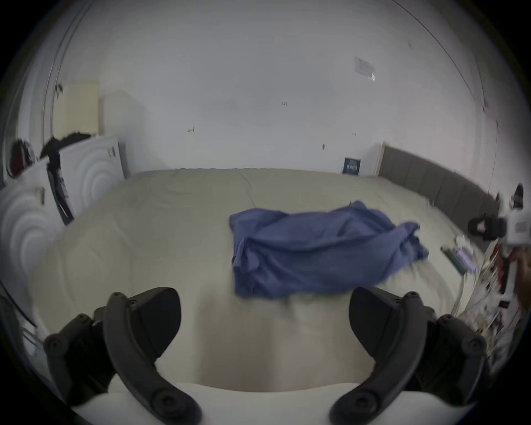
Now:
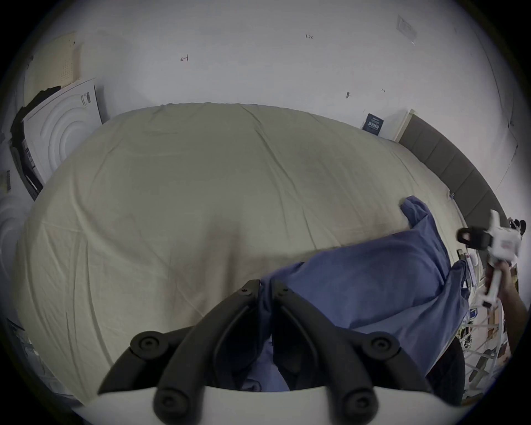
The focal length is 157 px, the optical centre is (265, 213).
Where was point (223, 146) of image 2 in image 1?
[223, 201]
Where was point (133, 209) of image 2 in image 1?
[167, 234]
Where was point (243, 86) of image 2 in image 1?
[238, 154]
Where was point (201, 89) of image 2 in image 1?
[206, 157]
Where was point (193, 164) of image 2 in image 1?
[204, 212]
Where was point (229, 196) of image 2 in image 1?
[225, 228]
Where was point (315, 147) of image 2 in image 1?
[288, 196]
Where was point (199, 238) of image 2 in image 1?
[207, 248]
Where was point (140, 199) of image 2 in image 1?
[171, 230]
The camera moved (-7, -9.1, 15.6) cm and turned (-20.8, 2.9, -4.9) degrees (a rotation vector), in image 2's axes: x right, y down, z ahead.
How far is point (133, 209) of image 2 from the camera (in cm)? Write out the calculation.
Match in image 1: (167, 234)
Lens distortion: too large to triangulate
Depth by eye ≈ 19.9 cm
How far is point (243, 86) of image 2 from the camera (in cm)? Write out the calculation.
Match in image 1: (238, 154)
Lens distortion: too large to triangulate
Depth by eye ≈ 67.9 cm
